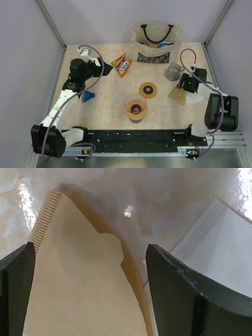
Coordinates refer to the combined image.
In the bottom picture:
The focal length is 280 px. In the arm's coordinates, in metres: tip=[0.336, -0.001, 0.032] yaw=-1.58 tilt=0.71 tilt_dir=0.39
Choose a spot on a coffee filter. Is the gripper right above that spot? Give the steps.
Coffee filter: pixel (83, 310)
Where the gripper would land: (98, 242)
Offset right in the image: about -0.012 m
Offset up in the image: about -0.051 m
Image right, in the arm's axes = (cos(yaw), sin(yaw)) = (cos(-1.58), sin(-1.58)) = (-0.009, -1.000)
Image up, in the arm's axes = (-sin(yaw), cos(yaw)) = (1.000, -0.009)
Move = offset right * image right + offset up * image up = -0.012 * (-0.009, -1.000) + (-0.051) * (1.000, -0.009) = (-0.051, 0.012) m
New position = tip + move = (0.336, -0.001) + (-0.051, 0.012) = (0.285, 0.011) m
Distance to move = sqrt((-0.051)^2 + 0.012^2) = 0.052 m
Lined up (within 0.02 m)? 0.052 >= 0.02, so no
